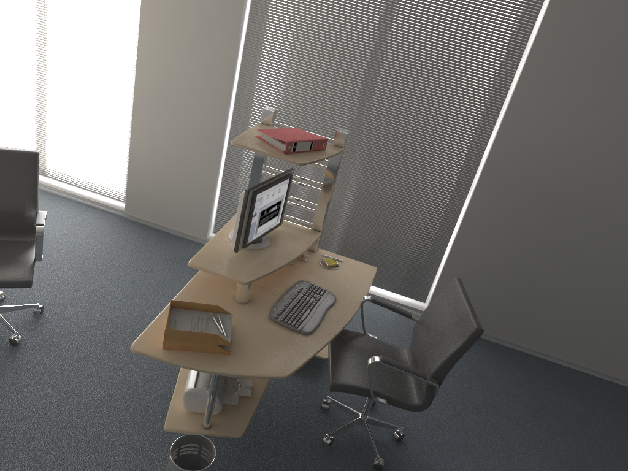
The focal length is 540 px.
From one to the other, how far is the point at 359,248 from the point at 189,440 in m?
2.38

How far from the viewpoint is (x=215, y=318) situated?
8.70ft

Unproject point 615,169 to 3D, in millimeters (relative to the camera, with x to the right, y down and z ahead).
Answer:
(2088, -457, 3768)

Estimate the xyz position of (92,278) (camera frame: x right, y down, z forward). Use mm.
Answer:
(-1633, 319, 4017)

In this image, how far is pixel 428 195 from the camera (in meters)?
4.24

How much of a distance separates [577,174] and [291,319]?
237cm

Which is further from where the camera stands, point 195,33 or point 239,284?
point 195,33

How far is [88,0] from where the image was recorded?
4251 millimetres

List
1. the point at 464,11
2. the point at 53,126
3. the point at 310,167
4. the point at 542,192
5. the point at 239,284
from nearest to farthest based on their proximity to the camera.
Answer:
the point at 239,284 → the point at 464,11 → the point at 542,192 → the point at 310,167 → the point at 53,126

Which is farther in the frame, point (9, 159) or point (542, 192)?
point (542, 192)

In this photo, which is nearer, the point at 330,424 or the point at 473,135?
the point at 330,424

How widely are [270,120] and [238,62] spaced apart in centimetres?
111

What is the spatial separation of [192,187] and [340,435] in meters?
2.43

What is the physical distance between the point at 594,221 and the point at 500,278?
2.61 ft

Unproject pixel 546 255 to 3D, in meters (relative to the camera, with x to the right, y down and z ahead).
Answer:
(1.76, 0.15, 4.13)

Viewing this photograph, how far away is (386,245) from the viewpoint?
449 cm

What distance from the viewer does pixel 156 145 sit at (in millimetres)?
4549

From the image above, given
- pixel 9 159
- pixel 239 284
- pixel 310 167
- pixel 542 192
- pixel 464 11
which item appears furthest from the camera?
pixel 310 167

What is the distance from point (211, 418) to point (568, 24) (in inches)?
126

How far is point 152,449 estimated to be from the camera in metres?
2.87

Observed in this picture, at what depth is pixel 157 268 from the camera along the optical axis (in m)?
4.32

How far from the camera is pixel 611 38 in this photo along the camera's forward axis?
3.46 m

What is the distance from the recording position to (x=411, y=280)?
4564 millimetres
